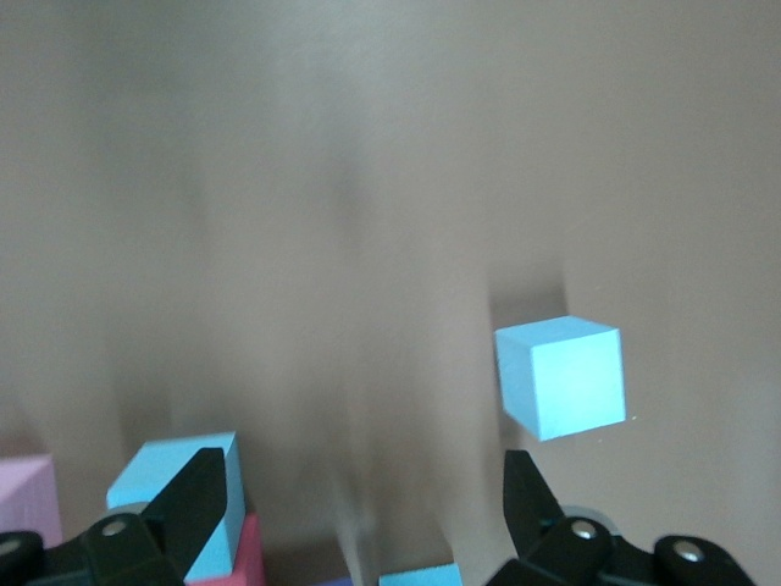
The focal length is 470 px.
**I need the distance between the fingertips and the loose light blue block @ (x=561, y=376). Answer in inches. Roughly is fine. Reply in plain English.**
Distance is 7 inches.

